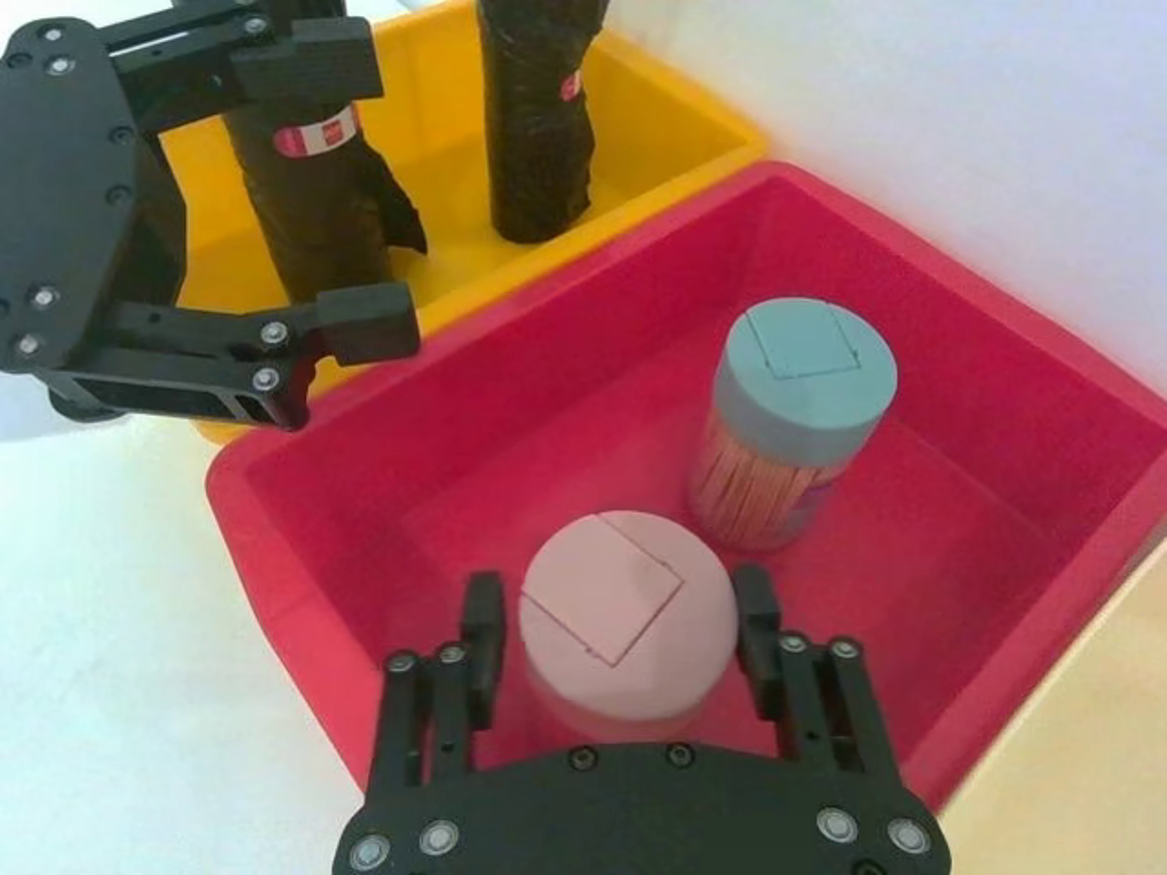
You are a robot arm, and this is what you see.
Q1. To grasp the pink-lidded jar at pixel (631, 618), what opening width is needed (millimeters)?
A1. I'd put it at 43 mm.

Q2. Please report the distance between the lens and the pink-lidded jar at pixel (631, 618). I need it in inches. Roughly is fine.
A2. 6 in from the camera.

